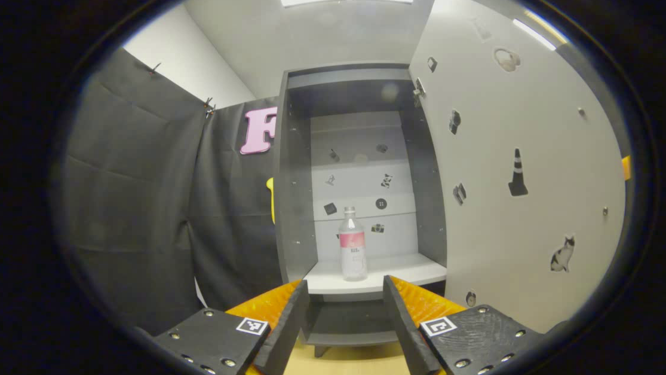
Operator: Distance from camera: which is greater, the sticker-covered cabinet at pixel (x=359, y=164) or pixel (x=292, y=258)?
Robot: the sticker-covered cabinet at pixel (x=359, y=164)
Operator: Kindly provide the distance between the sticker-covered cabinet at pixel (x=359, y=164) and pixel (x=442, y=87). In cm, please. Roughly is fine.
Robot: 45 centimeters
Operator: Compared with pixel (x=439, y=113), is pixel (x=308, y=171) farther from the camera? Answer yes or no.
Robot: yes
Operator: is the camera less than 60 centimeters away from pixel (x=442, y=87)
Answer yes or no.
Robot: yes
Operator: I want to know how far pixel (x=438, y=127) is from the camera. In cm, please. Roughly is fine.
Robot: 35 centimeters
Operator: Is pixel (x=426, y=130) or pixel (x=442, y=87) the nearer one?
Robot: pixel (x=442, y=87)
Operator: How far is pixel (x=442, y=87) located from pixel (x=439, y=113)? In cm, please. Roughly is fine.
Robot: 7 centimeters
